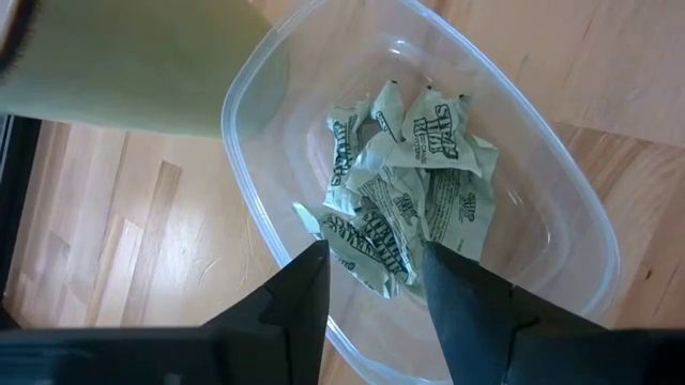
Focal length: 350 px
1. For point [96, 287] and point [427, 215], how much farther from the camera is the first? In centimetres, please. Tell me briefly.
13.9 centimeters.
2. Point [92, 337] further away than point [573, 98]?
no
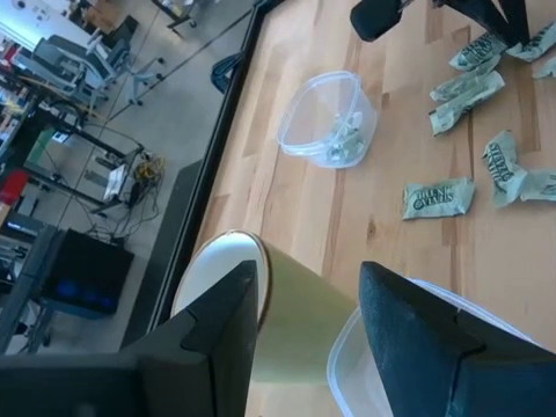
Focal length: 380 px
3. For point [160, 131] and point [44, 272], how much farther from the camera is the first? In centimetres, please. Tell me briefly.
104.6 centimeters.
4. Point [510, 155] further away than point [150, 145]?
no
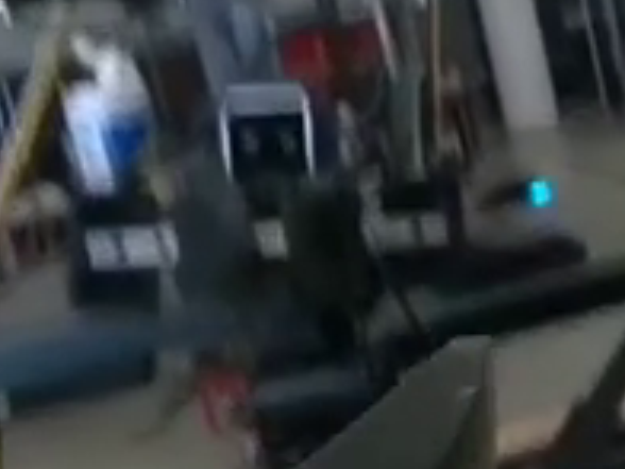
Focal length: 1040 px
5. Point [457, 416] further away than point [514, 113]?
no
